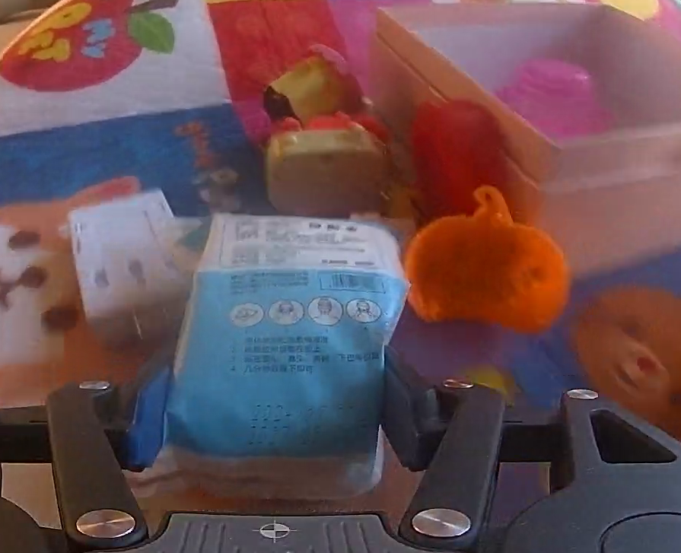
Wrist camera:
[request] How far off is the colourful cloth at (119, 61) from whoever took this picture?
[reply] roughly 13.6 in
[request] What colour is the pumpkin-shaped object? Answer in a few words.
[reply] Bright orange
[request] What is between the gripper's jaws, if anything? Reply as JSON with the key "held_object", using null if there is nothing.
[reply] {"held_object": "blue and white packet"}
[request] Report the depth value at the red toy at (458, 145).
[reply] roughly 8.6 in
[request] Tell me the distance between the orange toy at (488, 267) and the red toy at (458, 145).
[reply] roughly 2.2 in
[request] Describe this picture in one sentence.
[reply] A gripper has its jaws around a packet with printed instructions, above a colourful cartoon mat where a pumpkin-shaped item, an open box and several other small objects are lying.
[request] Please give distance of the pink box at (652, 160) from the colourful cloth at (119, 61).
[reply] roughly 12.9 in
